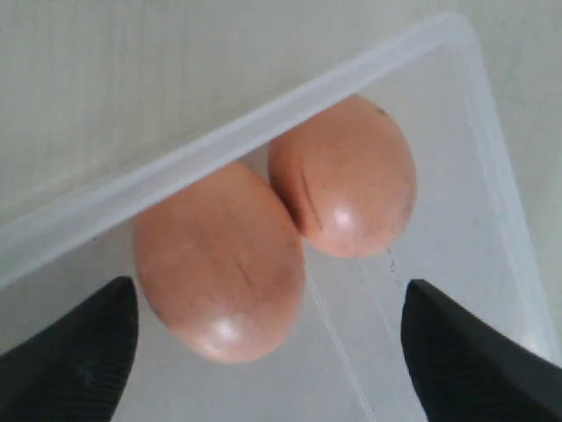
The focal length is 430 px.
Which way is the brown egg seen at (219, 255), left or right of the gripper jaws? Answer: left
